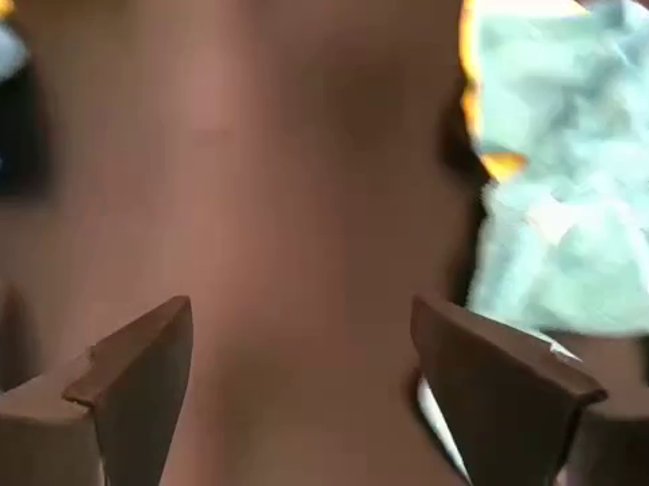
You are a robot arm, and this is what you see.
Please report the left/right offset of the teal basket at pixel (590, 176) from the gripper. [inches]
7.8 right
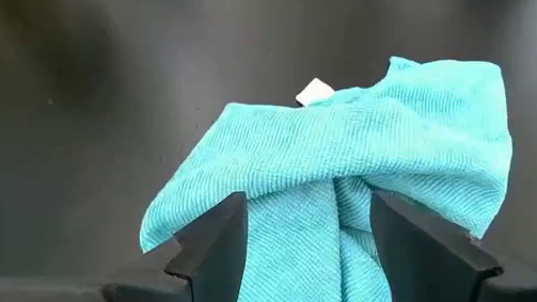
Please report the left/right offset of the small white tag at pixel (313, 93) from the gripper. [inches]
0.4 right
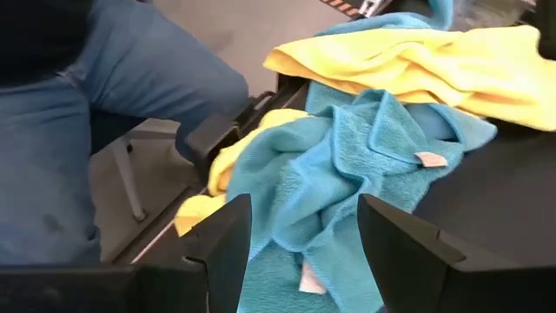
Please report the left/right offset of the crumpled teal towel at pixel (348, 165) from the gripper. [inches]
1.7 right
